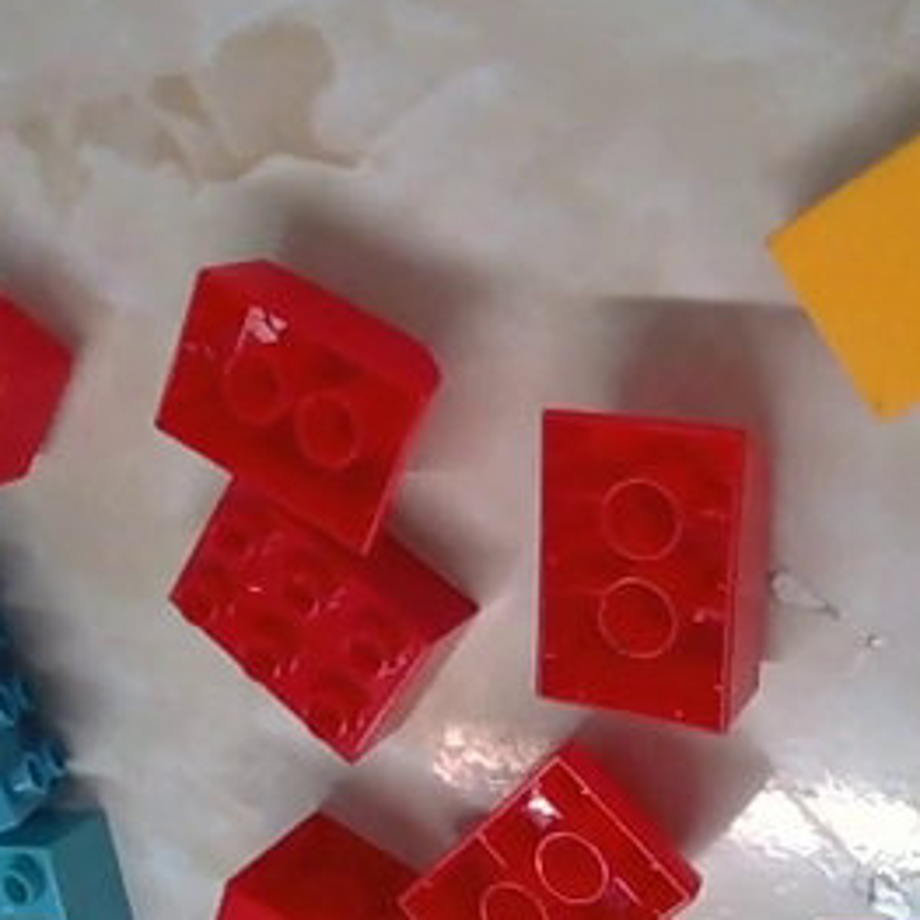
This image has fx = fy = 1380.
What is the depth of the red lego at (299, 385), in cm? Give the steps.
Physical size ≈ 3.5 cm
Opposite edges: (248, 480), (345, 301)
Size in pixels = √((345 - 248)² + (480 - 301)²) = 204 px
Distance = focal length × physical size / size in pixels = 1380 × 3.5 / 204 = 23.7 cm
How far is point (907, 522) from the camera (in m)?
0.212
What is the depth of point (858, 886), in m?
0.229
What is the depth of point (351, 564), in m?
0.242
